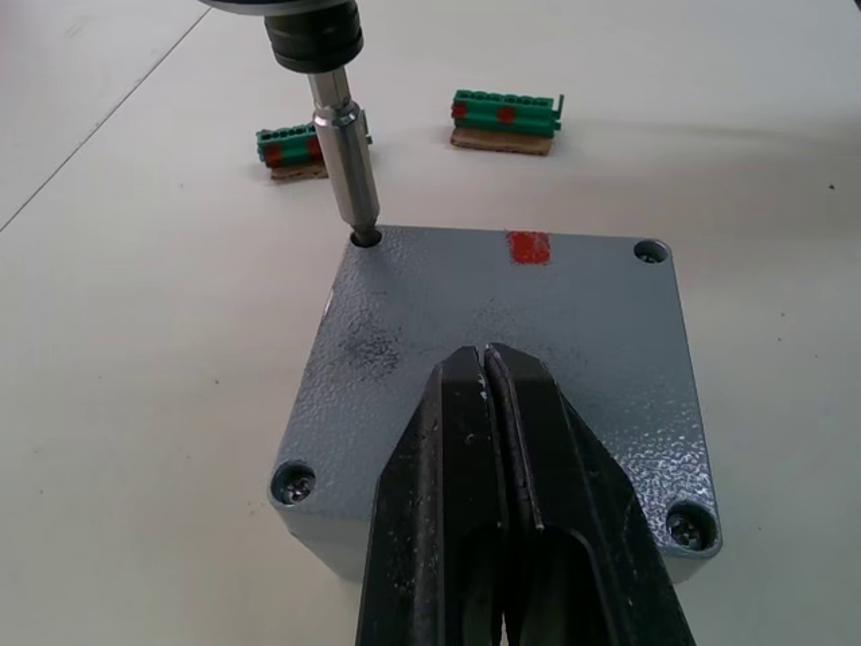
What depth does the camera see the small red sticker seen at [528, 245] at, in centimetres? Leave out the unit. 12.7
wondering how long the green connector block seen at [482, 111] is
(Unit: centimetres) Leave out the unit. 4.7
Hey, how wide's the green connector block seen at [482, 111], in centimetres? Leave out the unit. 1.5
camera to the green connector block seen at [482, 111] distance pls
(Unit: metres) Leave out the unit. 0.233
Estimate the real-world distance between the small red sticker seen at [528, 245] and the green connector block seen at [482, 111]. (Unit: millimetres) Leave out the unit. 130
